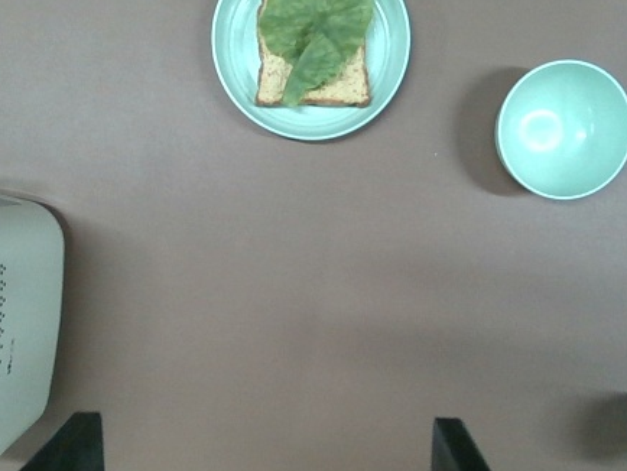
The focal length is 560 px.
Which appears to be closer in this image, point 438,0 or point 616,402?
point 438,0

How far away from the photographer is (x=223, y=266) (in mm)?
605

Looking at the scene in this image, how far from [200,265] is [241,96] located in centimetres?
18.5

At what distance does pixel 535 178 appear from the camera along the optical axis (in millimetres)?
590

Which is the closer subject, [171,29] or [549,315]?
[171,29]

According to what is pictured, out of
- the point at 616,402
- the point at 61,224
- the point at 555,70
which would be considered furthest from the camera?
the point at 616,402

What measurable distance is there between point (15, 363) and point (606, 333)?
608 millimetres

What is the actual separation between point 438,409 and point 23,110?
55.4 centimetres

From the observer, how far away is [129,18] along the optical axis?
0.579m

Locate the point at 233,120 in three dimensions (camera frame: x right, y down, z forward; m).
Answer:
(-0.085, -0.122, 0.592)

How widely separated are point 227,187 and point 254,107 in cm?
8.8

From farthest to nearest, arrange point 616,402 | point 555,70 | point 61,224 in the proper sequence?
point 616,402 > point 61,224 > point 555,70

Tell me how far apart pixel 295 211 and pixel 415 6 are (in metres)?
0.250

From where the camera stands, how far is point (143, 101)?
58.7 cm

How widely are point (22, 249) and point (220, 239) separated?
194 mm

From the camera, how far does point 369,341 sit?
24.28 inches

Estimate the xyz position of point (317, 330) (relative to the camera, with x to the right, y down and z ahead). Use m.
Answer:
(0.004, 0.103, 0.614)

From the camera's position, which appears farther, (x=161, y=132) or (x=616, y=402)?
(x=616, y=402)

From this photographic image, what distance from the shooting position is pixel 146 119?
0.589 meters

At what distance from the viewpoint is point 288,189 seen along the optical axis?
1.968 feet

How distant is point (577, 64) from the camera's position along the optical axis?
0.550 m

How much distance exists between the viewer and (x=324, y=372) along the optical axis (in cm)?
61.8

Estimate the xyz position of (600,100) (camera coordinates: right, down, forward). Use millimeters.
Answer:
(291, -137, 570)
